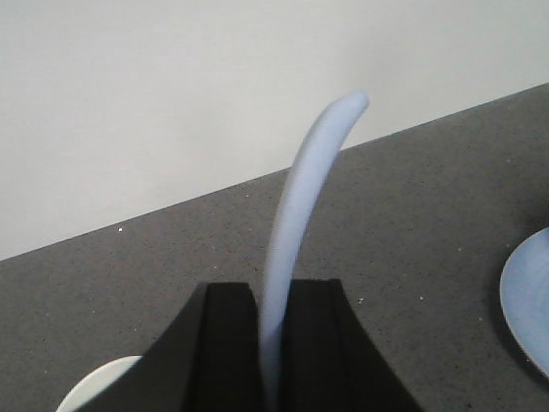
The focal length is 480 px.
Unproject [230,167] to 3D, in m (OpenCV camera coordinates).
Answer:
(-0.062, -0.055, 0.688)

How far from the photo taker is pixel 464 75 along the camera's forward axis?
2.295 ft

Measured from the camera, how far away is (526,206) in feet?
1.81

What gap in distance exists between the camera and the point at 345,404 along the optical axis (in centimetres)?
8.1

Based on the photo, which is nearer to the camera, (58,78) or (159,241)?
(58,78)

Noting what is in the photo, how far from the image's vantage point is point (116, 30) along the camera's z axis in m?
0.55

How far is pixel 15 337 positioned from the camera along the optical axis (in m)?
0.55

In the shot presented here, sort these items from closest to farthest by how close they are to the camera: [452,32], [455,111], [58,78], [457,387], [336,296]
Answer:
[336,296] → [457,387] → [58,78] → [452,32] → [455,111]

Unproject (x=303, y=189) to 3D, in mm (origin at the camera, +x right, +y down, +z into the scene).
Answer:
(7, -4, 114)

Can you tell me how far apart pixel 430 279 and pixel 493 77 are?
14.96 inches

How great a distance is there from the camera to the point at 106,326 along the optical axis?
1.769 feet

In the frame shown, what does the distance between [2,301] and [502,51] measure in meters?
0.75

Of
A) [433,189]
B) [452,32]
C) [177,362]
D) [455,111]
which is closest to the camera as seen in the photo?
[177,362]

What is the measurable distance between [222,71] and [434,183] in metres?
0.30

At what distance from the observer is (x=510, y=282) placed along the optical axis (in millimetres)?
444

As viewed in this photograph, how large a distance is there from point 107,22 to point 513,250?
0.51 metres

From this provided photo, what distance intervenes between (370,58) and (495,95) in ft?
0.74

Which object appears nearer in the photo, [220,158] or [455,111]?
[220,158]

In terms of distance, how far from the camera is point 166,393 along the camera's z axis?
0.238 feet

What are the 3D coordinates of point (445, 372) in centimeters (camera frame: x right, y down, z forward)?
(14.5, 14.2, 42.0)

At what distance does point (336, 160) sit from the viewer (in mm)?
695

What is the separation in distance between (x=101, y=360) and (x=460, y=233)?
1.337 feet
